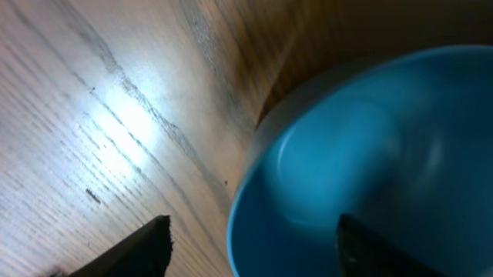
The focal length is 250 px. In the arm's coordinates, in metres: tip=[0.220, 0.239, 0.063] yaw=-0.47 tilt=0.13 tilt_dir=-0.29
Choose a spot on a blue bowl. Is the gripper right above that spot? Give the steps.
Blue bowl: pixel (372, 150)
Spot straight below the gripper: (231, 142)
Error right in the image ≈ 0.098 m
Error up in the image ≈ -0.009 m
Image right, in the arm's axes = (cos(yaw), sin(yaw)) = (cos(-0.47), sin(-0.47)) = (0.892, -0.453)
Image up, in the arm's axes = (-sin(yaw), cos(yaw)) = (0.453, 0.892)
Move = error right · image right + error up · image up = 0.098 · (0.892, -0.453) + (-0.009) · (0.453, 0.892) = (0.083, -0.052) m
New position = tip + move = (0.220, 0.239) + (0.083, -0.052) = (0.303, 0.187) m
Length of the move = √(0.083² + (-0.052)²) = 0.098 m
Lined up (within 0.02 m)? 0.098 ≥ 0.02, so no
